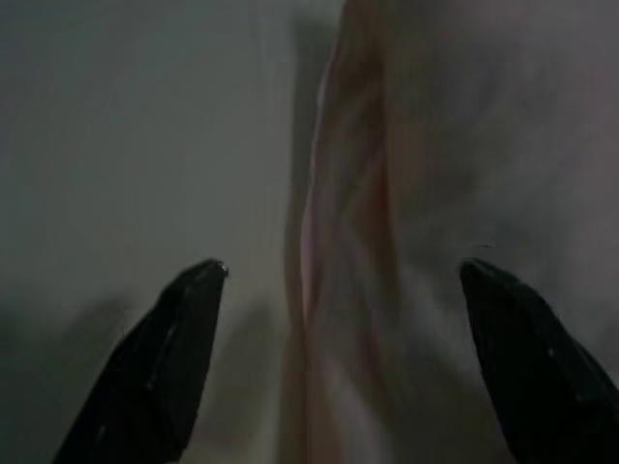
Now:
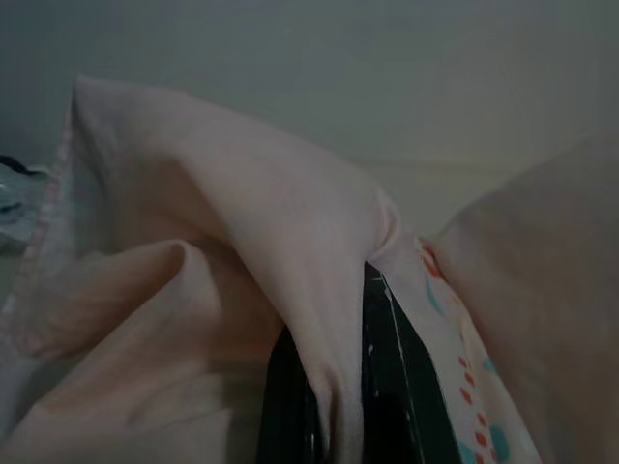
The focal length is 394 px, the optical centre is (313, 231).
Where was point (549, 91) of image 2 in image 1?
out of view
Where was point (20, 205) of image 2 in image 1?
out of view
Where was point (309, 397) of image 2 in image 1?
moved
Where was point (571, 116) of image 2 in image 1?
out of view
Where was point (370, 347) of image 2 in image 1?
on the gripper
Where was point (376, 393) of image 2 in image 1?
on the gripper
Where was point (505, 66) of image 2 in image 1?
out of view
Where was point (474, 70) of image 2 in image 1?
out of view
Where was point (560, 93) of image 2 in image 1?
out of view
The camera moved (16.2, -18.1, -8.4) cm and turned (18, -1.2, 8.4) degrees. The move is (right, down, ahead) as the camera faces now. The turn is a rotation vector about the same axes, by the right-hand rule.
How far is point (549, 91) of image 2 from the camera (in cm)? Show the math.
In image 1: out of view, so can't triangulate
Depth ≈ 89.9 cm
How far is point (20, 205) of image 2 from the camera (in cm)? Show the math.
In image 1: out of view, so can't triangulate
Depth ≈ 70.4 cm
